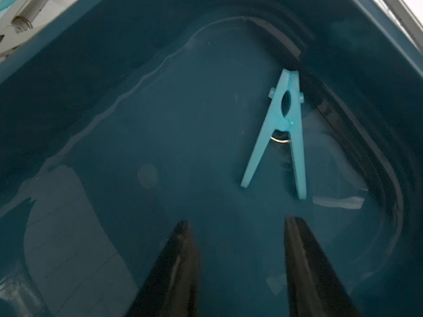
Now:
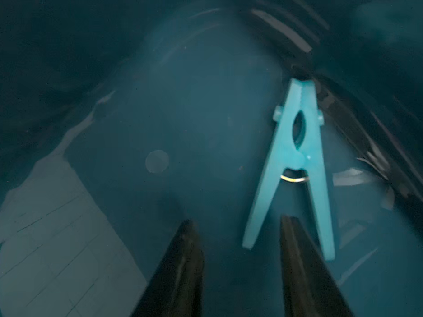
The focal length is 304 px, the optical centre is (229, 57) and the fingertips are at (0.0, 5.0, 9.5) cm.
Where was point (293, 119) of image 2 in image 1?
[282, 96]
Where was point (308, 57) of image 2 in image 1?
[296, 56]
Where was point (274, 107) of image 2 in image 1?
[269, 89]
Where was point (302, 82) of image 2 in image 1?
[290, 71]
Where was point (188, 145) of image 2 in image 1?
[204, 110]
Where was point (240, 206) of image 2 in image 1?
[241, 159]
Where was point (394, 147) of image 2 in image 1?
[352, 122]
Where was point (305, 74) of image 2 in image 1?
[293, 67]
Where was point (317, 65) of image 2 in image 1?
[302, 62]
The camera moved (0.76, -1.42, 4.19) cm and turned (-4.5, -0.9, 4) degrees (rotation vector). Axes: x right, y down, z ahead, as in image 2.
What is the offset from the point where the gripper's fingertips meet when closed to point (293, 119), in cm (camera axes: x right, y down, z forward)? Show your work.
Same point in image 1: (282, 96)
Lens distortion: small
Corrected for the turn = (282, 96) rotated by (4.5, 0.9, -4) degrees = (288, 68)
Shift in y = 68 - 119 = -51 px
Pixels from centre = 68 - 57 = 11 px
Depth = (focal length * move down - pixels from centre * move ahead) / shift = (304 * (-1.42) - 11 * 4.19) / (-51) = (-431.68 - 46.09) / (-51) = -477.77 / (-51) = 9.4 cm
Right of the camera = (x - centre x) * depth / focal length = (293 - 229) * 9.4 / 304 = 2.0 cm
Down from the camera = (y - centre y) * depth / focal length = (119 - 57) * 9.4 / 304 = 1.9 cm
Offset = (right, down, depth) - fingertips = (2.0, 1.9, 9.4) - (0.0, 5.0, 9.5) = (2.0, -3.1, -0.1) cm
If I closed now, would that point be between the fingertips? no
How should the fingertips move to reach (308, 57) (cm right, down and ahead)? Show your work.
Same point in image 1: (296, 56)
Lens distortion: small
Corrected for the turn = (296, 56) rotated by (4.5, 0.9, -4) degrees = (300, 27)
Shift in y = 27 - 57 = -30 px
Pixels from centre = 27 - 57 = -30 px
Depth = (focal length * move down - pixels from centre * move ahead) / shift = (304 * (-1.42) - (-30) * 4.19) / (-30) = (-431.68 - (-125.7)) / (-30) = -305.98 / (-30) = 10.2 cm
Right of the camera = (x - centre x) * depth / focal length = (308 - 229) * 10.2 / 304 = 2.7 cm
Down from the camera = (y - centre y) * depth / focal length = (57 - 57) * 10.2 / 304 = 0.0 cm
Offset = (right, down, depth) - fingertips = (2.7, 0.0, 10.2) - (0.0, 5.0, 9.5) = (2.7, -5.0, 0.7) cm
If I closed now, would that point be between the fingertips? no
